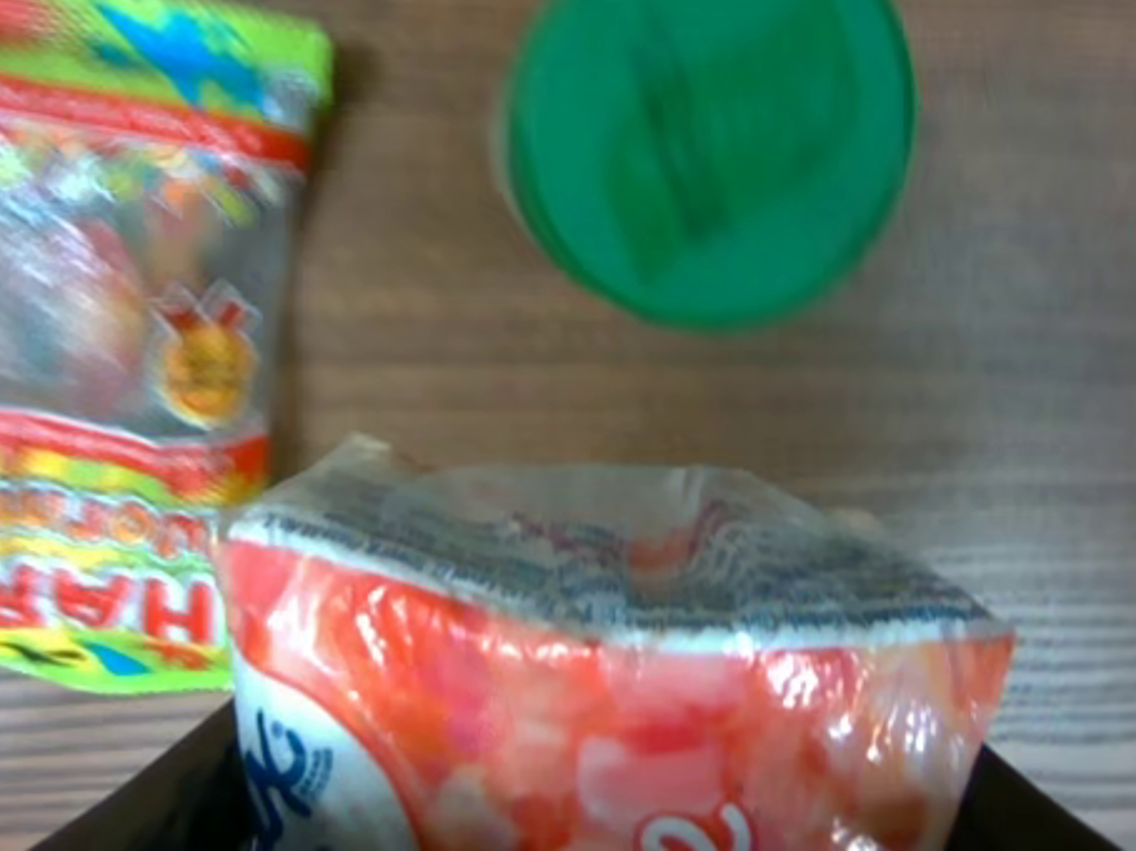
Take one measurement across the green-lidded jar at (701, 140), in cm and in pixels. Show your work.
True size ≈ 6.6 cm
Endpoints: (504, 140), (914, 140)
Apparent size = 914 − 504 = 410 px
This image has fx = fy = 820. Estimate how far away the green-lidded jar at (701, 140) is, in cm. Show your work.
Distance from the camera = focal length × true size ÷ apparent size = 820 × 6.6 ÷ 410 = 13.2 cm
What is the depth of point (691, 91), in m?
0.12
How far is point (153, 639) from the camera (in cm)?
20.5
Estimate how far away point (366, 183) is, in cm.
20.0
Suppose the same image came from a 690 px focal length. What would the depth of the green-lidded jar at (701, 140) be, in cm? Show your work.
Distance from the camera = focal length × true size ÷ apparent size = 690 × 6.6 ÷ 410 = 11.1 cm
